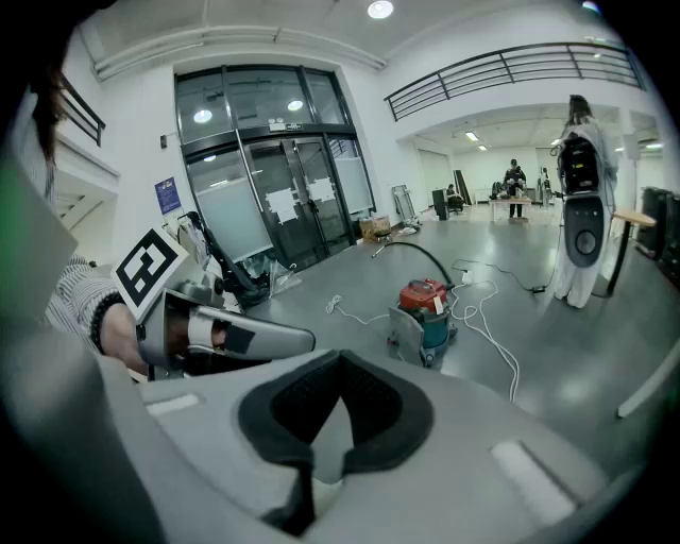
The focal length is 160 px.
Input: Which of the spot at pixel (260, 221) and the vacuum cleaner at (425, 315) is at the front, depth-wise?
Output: The vacuum cleaner at (425, 315).
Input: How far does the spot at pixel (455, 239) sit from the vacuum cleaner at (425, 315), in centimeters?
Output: 244.2 cm.
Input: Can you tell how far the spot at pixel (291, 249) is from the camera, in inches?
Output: 112.2 in.
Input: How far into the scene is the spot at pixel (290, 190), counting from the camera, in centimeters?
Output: 264.9 cm.
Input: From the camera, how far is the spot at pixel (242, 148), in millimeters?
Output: 1984 mm.
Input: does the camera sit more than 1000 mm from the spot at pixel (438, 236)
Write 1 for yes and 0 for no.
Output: 1
